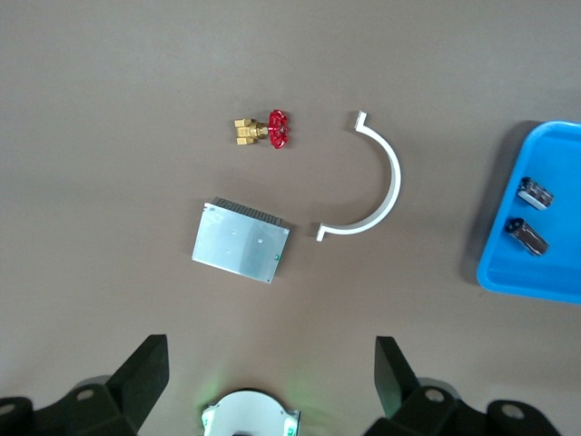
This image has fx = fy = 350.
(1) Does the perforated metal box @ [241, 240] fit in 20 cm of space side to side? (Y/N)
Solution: Y.
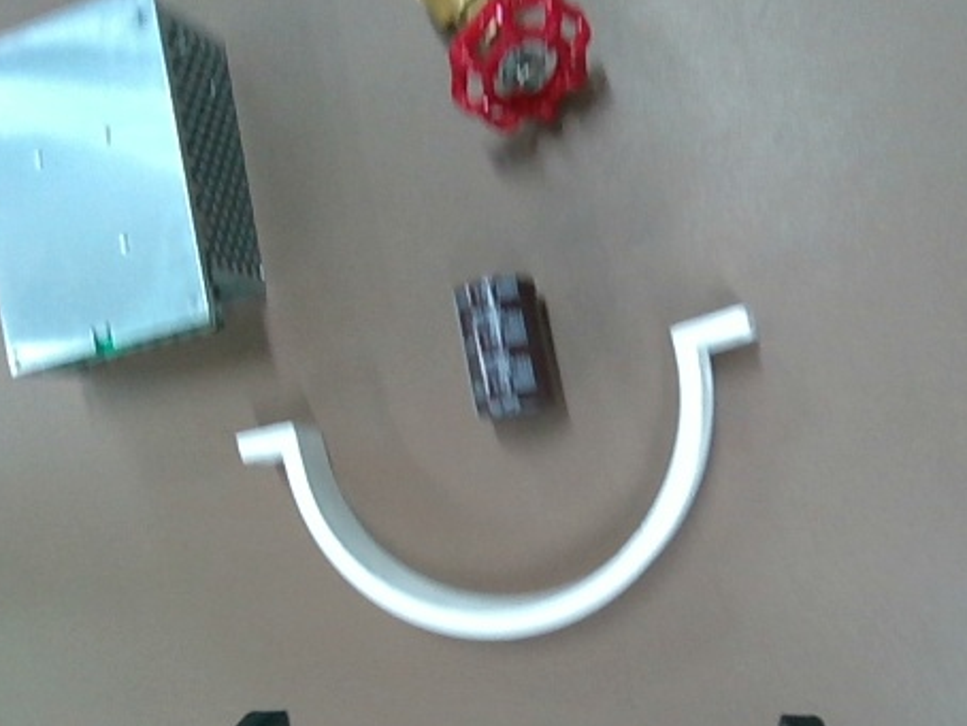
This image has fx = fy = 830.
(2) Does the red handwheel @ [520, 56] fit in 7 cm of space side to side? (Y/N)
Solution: Y.
